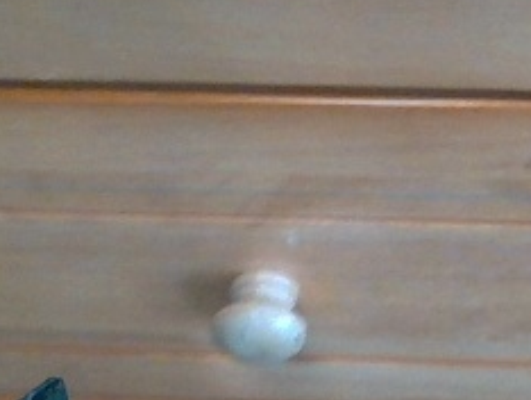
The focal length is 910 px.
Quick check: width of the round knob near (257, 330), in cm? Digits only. 2.2
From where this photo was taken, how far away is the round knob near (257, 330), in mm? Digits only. 231
